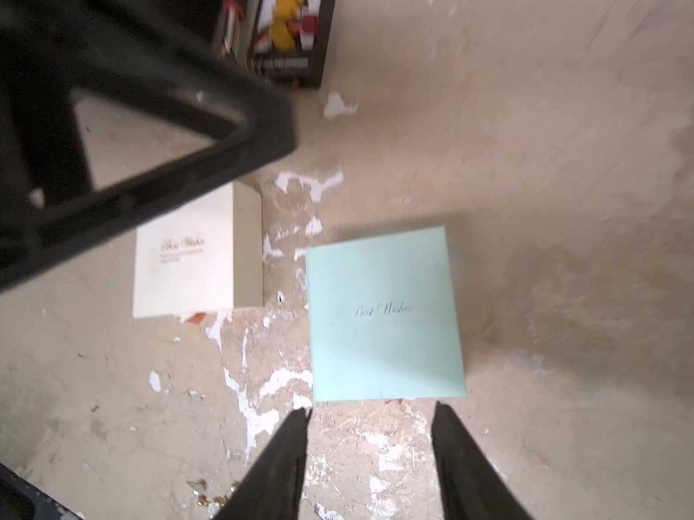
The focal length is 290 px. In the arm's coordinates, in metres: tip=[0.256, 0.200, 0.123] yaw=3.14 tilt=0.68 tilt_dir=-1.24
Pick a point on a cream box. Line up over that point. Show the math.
Cream box: pixel (187, 265)
Where the gripper would land: (403, 377)
Error right in the picture ≈ -0.161 m
Error up in the picture ≈ 0.067 m
Picture right, in the arm's axes = (cos(yaw), sin(yaw)) = (cos(3.14), sin(3.14)) = (-1.000, 0.002)
Picture up, in the arm's axes = (-sin(yaw), cos(yaw)) = (-0.002, -1.000)
Move = error right · picture right + error up · picture up = -0.161 · (-1.000, 0.002) + 0.067 · (-0.002, -1.000) = (0.161, -0.067) m
Goal = tip + move = (0.256, 0.200) + (0.161, -0.067) = (0.417, 0.133) m
Length of the move = √(0.161² + (-0.067)²) = 0.174 m
Lined up before moving (within 0.02 m)? 0.174 ≥ 0.02, so no
